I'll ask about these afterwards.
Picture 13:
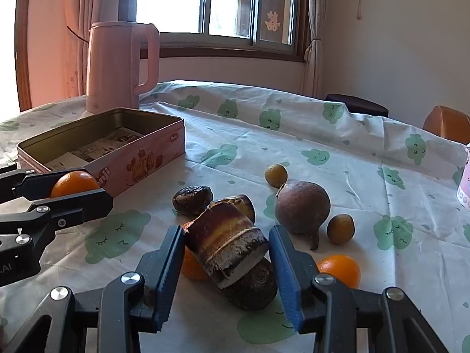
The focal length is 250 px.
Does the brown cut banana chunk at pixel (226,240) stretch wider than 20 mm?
yes
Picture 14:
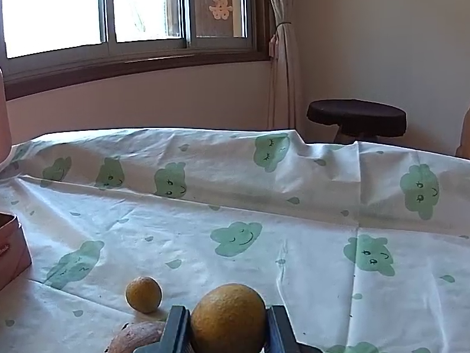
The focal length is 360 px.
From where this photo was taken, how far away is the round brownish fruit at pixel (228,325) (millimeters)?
107 mm
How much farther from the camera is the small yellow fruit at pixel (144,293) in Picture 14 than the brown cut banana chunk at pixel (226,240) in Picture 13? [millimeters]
139 mm
